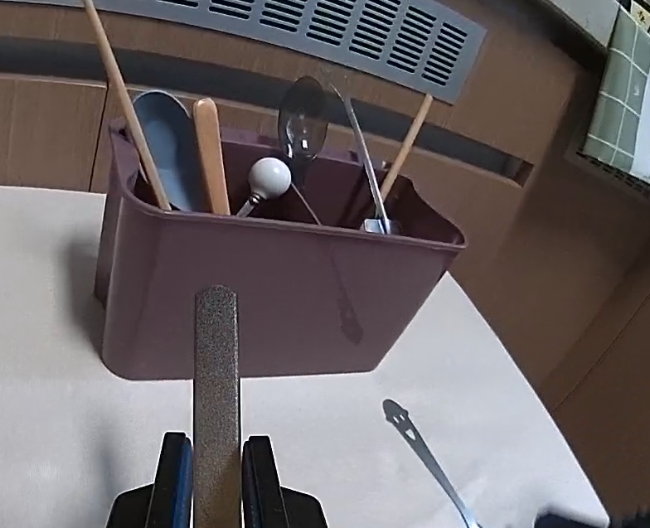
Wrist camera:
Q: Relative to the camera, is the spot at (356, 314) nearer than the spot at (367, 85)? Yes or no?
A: Yes.
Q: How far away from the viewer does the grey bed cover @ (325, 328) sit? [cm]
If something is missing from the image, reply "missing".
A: missing
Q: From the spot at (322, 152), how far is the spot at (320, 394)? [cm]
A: 14.2
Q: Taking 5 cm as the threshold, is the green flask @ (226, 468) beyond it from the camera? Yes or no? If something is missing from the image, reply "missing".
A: missing
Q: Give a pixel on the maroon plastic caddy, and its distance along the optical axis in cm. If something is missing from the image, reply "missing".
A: (269, 293), 23.7 cm
